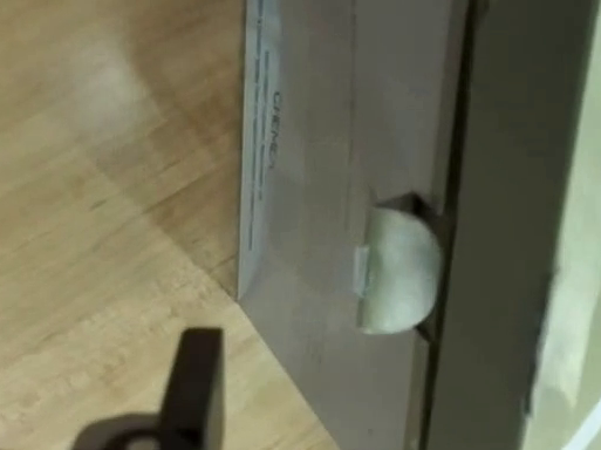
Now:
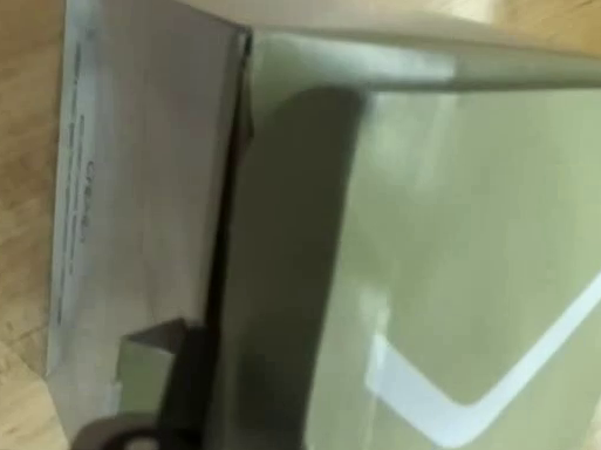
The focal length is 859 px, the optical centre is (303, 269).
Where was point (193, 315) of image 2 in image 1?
[428, 183]
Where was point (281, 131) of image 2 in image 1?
[521, 0]
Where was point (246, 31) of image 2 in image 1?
out of view
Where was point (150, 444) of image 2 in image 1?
on the gripper
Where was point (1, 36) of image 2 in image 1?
out of view
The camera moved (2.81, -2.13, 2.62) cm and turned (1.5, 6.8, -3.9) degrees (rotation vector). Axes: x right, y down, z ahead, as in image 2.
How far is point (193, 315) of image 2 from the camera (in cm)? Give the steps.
Match in image 1: (428, 183)
Lens distortion: small
Corrected for the turn = (428, 183) rotated by (-1.5, -6.8, 3.9) degrees = (330, 212)
Parallax in x = 330 − 193 = 137 px
Pixels from centre = 330 − 303 = 27 px
Depth = (focal length × move right − pixels from centre × move ahead) / parallax = (859 × 2.81 − 27 × 2.62) / 137 = (2413.79 − 70.74) / 137 = 2343.05 / 137 = 17.1 cm
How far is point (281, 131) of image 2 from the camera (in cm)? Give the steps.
Match in image 1: (521, 0)
Lens distortion: small
Corrected for the turn = (521, 0) rotated by (-1.5, -6.8, 3.9) degrees = (430, 42)
Parallax in x = 430 − 281 = 149 px
Pixels from centre = 430 − 303 = 127 px
Depth = (focal length × move right − pixels from centre × move ahead) / parallax = (859 × 2.81 − 127 × 2.62) / 149 = (2413.79 − 332.74) / 149 = 2081.05 / 149 = 14.0 cm
